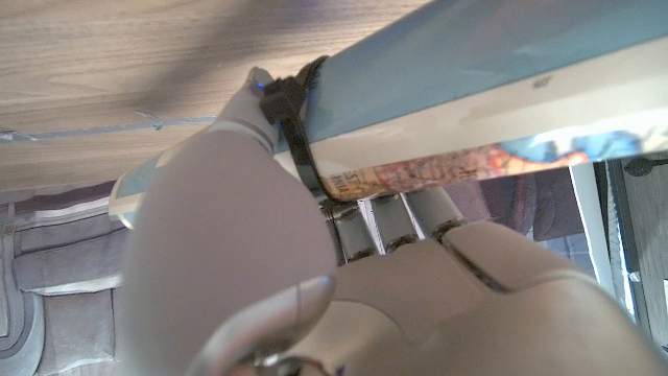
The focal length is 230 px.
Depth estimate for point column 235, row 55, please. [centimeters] 20 cm
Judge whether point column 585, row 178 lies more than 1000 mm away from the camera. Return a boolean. true
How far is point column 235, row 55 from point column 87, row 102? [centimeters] 18 cm
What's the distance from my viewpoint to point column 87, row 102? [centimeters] 24 cm
